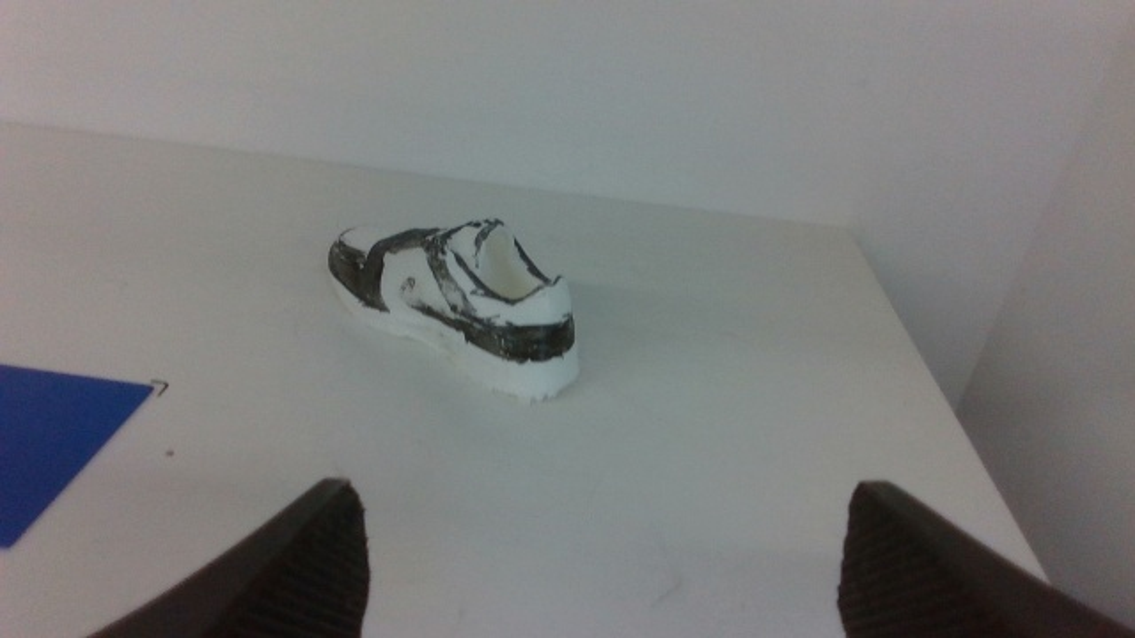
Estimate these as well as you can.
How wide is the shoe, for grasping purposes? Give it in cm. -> 7.8 centimetres.
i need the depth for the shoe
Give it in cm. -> 38.5 centimetres.
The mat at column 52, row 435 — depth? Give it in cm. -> 34.5 centimetres.
